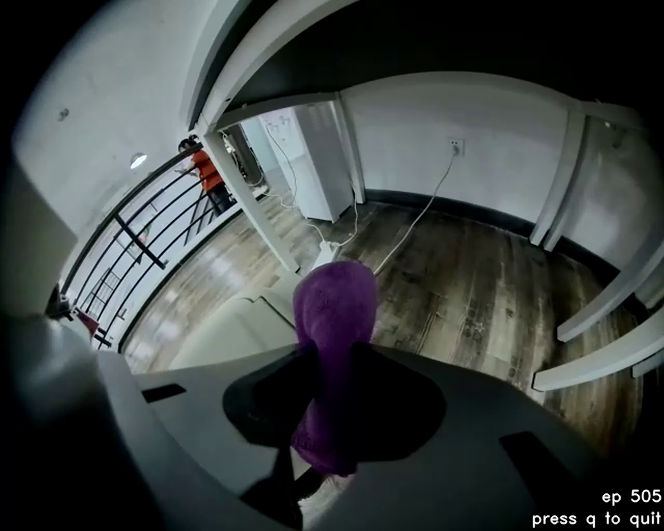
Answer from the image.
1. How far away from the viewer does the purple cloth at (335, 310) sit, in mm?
The camera is 103 millimeters from the purple cloth at (335, 310).
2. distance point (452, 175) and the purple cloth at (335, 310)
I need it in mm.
About 940 millimeters, straight-line.
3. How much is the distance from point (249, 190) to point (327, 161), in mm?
Roughly 511 millimeters in a straight line.
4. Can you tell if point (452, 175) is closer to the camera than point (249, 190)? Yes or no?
No
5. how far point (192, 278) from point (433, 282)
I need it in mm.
Just about 1739 millimeters.
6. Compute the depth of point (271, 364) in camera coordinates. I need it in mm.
The camera is 65 millimeters from point (271, 364).
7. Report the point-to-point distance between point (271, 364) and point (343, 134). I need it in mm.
Roughly 1074 millimeters in a straight line.
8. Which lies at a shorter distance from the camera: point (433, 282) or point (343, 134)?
Closer: point (433, 282)
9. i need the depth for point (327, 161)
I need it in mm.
The depth is 787 millimeters.
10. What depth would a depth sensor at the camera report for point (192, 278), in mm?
The depth is 1111 millimeters.
